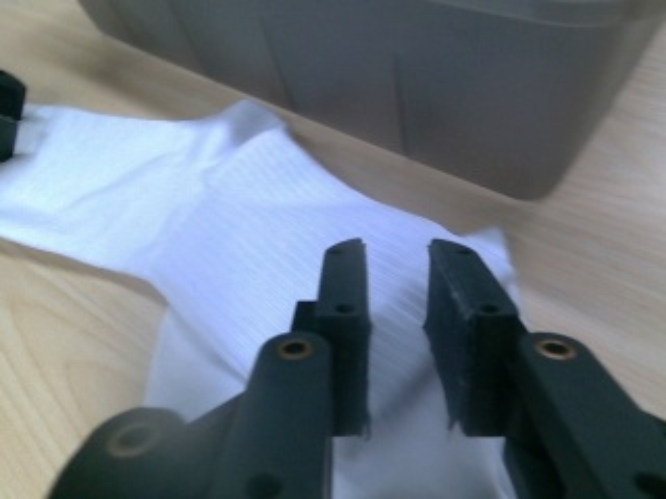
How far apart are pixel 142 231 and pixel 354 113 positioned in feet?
0.310

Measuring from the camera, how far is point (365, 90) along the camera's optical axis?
15.9 centimetres

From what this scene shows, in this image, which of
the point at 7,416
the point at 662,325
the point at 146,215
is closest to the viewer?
the point at 662,325

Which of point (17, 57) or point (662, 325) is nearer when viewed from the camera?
point (662, 325)

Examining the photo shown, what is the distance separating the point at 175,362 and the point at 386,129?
0.360 ft

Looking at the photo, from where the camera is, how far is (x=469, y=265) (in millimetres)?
91

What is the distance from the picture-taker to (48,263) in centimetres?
18.2

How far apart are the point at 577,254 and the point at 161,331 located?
5.50 inches

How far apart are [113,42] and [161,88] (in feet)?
0.222

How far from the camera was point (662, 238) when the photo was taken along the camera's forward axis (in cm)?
14.0

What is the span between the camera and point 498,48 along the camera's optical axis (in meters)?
0.111

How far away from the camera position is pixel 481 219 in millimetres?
156

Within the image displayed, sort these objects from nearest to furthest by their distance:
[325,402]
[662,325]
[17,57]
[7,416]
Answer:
[325,402] → [662,325] → [7,416] → [17,57]

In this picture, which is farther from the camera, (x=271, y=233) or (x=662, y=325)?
(x=271, y=233)

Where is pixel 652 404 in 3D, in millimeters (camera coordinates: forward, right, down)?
(114, 84, 41)

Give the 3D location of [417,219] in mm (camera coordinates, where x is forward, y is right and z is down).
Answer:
(160, 30, -11)

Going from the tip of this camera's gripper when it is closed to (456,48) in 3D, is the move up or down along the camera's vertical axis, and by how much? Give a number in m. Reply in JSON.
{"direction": "up", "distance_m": 0.060}

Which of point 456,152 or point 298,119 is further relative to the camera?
point 298,119

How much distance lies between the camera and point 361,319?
0.075 m

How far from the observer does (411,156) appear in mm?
175

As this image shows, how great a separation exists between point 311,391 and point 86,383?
119mm

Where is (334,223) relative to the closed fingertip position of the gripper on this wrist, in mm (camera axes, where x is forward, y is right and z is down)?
(52, -14, -16)

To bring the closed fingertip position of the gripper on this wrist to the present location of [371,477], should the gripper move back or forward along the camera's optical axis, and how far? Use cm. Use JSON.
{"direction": "back", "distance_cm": 1.7}

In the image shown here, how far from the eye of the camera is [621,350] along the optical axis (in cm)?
12.3

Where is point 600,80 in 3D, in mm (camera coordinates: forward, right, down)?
(113, 69, -44)

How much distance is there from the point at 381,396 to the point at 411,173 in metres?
0.094

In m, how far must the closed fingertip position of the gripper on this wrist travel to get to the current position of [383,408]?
0.032
